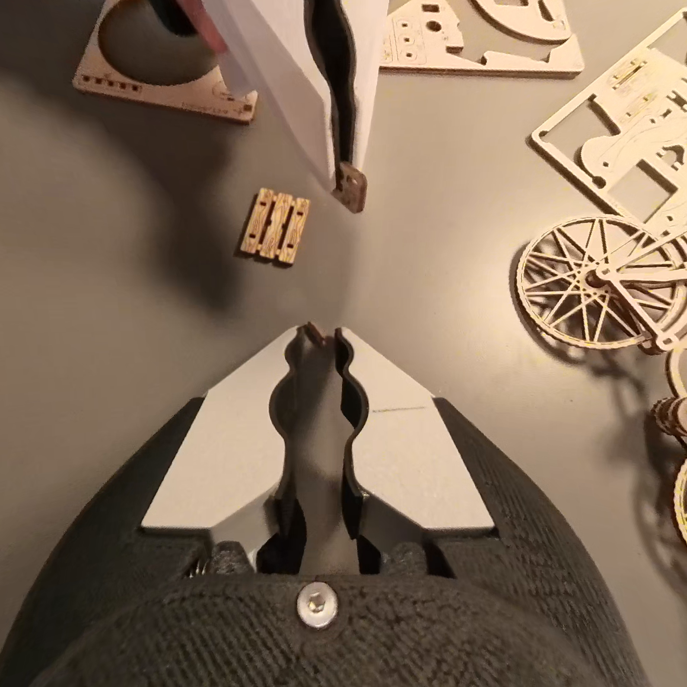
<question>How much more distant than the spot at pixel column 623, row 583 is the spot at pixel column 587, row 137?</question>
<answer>Subtracting the depth of the spot at pixel column 623, row 583 from that of the spot at pixel column 587, row 137 gives 7.0 centimeters.</answer>
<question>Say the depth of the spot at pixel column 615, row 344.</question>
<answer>The picture puts the spot at pixel column 615, row 344 at a depth of 16.2 centimeters.</answer>
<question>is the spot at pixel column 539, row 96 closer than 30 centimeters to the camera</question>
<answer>yes</answer>
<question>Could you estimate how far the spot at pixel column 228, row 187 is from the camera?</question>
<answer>The picture puts the spot at pixel column 228, row 187 at a depth of 17.1 centimeters.</answer>
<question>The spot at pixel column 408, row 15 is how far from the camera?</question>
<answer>The spot at pixel column 408, row 15 appears at a camera distance of 21.8 centimeters.</answer>
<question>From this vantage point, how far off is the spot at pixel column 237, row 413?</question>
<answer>The spot at pixel column 237, row 413 has a depth from the camera of 8.8 centimeters.</answer>
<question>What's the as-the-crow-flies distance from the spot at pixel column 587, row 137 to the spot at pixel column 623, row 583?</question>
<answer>The 3D distance between the spot at pixel column 587, row 137 and the spot at pixel column 623, row 583 comes to 22.5 centimeters.</answer>
